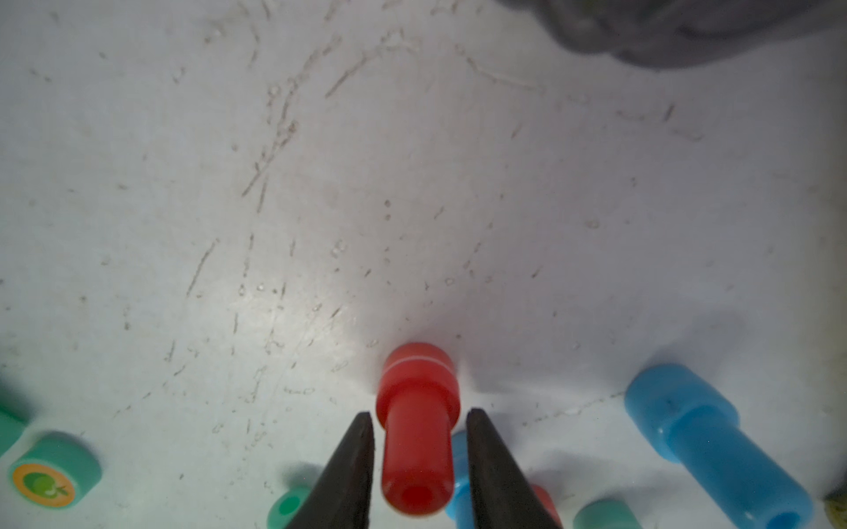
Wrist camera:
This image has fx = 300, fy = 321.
- distance from fingertips to the red stamp at (414,434): 2.3 cm
